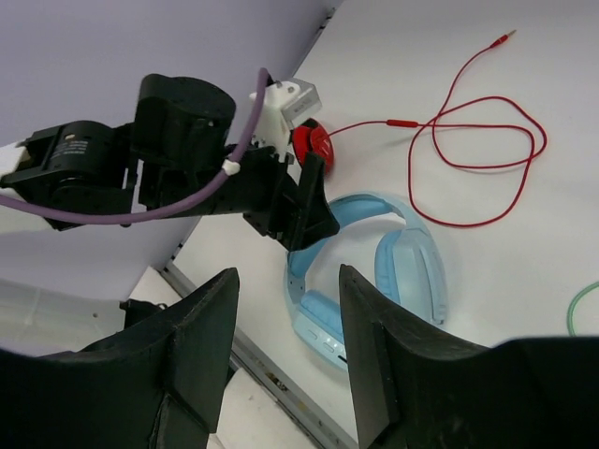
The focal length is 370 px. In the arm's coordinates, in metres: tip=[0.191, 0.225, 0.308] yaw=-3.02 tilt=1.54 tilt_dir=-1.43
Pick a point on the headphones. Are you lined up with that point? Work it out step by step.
Headphones: at (412, 271)
Spot straight below the gripper: (481, 403)
Offset right in the picture: about -0.010 m
Offset up in the picture: about 0.101 m
Picture right, in the arm's axes = (cos(yaw), sin(yaw)) = (cos(-3.02), sin(-3.02)) = (-0.993, -0.121)
Picture up, in the arm's axes = (-sin(yaw), cos(yaw)) = (0.121, -0.993)
Move = offset right * picture right + offset up * picture up = -0.010 * (-0.993, -0.121) + 0.101 * (0.121, -0.993) = (0.022, -0.099) m
Goal = tip + move = (0.191, 0.225) + (0.022, -0.099) = (0.213, 0.126) m
Distance to move = sqrt(0.022^2 + (-0.099)^2) = 0.101 m
Lined up (within 0.02 m)? 0.101 >= 0.02, so no
